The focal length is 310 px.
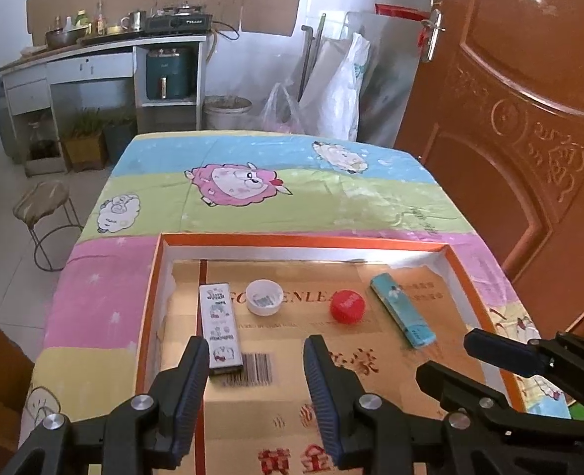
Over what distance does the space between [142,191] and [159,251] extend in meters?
0.147

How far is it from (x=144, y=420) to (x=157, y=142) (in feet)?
1.557

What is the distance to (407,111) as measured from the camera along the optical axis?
94.8cm

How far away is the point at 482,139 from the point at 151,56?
1491 millimetres

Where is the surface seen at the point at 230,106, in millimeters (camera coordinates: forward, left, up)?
(1653, 343, 778)

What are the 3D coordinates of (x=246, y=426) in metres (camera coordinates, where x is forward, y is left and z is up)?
(0.168, 0.027, -0.122)

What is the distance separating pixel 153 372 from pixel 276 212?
225 millimetres

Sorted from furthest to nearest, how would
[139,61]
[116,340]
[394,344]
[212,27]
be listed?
1. [212,27]
2. [139,61]
3. [394,344]
4. [116,340]

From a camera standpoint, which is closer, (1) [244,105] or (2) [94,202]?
(2) [94,202]

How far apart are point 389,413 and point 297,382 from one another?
14.0 cm

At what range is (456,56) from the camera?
671mm

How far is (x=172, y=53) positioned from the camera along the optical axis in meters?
1.269

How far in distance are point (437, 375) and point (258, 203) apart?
0.904ft

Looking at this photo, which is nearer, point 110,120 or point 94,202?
point 94,202

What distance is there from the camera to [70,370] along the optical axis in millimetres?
164

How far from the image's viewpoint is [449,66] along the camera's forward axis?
0.709 metres

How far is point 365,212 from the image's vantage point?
38.3 centimetres

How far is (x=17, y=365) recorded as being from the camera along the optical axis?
0.467 ft

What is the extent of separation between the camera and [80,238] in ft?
0.870

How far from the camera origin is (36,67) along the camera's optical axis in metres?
0.962

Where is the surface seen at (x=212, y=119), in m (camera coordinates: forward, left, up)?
(1.576, 0.430, 0.669)

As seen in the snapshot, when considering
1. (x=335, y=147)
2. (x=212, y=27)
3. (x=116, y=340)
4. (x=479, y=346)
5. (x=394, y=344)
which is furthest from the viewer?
(x=212, y=27)

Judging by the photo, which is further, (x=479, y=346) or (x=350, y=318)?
(x=350, y=318)
